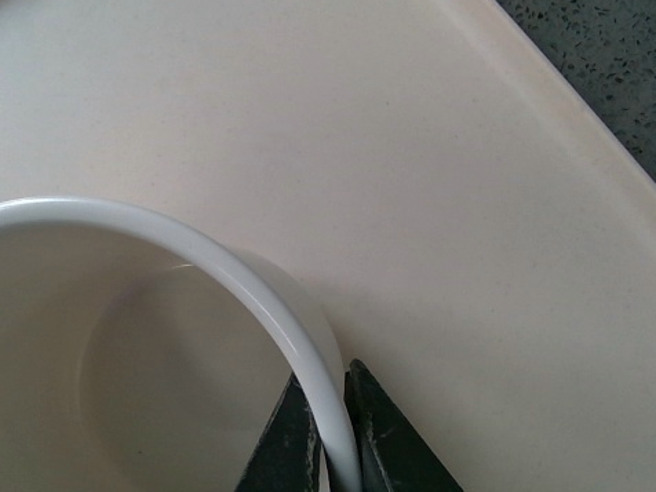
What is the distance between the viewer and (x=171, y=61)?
0.189m

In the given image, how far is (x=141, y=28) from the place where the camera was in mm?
190

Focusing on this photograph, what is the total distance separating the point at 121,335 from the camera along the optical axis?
171mm

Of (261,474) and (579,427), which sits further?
(579,427)

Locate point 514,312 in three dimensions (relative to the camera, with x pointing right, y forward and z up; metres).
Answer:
(0.059, 0.180, -0.021)

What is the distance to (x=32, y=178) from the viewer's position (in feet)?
0.592

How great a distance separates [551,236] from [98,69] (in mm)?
164

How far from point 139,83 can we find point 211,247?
0.429 ft

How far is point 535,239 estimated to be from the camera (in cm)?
18.3

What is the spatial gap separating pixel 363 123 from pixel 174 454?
124 millimetres

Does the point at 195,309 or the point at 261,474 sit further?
the point at 195,309

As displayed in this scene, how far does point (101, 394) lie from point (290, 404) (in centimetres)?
11.0

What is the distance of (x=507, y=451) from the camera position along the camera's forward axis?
0.567 feet

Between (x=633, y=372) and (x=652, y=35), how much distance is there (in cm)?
11.5

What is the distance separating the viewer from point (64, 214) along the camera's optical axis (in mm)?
80

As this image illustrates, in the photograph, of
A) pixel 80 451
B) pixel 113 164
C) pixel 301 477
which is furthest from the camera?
pixel 113 164

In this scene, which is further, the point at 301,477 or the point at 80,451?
the point at 80,451

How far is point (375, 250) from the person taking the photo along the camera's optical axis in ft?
0.595

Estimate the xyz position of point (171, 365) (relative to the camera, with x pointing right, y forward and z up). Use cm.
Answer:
(-5.0, 17.0, -3.8)

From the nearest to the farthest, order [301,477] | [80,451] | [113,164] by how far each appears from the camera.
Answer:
[301,477], [80,451], [113,164]

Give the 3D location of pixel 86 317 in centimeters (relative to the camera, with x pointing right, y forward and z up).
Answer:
(-7.4, 16.1, -2.2)

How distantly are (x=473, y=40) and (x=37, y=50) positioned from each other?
0.500 feet

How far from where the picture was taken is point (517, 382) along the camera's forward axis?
0.176m
